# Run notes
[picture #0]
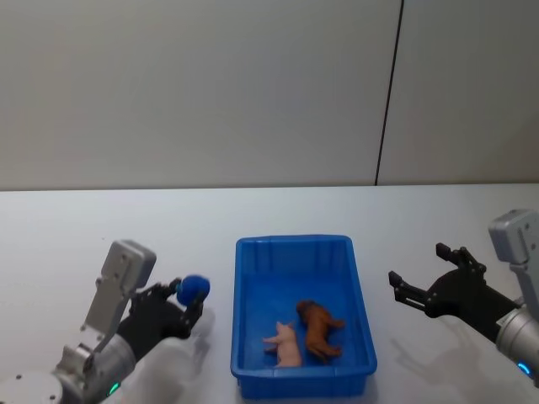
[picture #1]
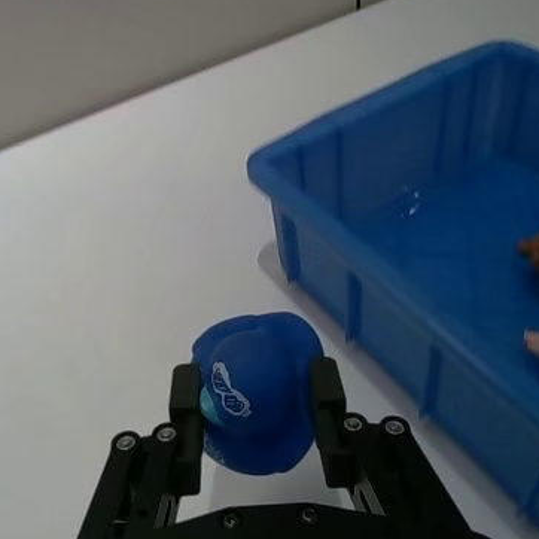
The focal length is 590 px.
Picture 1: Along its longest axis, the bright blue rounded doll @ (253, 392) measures 4.5 cm.
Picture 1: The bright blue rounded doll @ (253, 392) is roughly 3.2 cm across.
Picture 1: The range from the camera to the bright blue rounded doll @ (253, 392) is 16.2 cm.
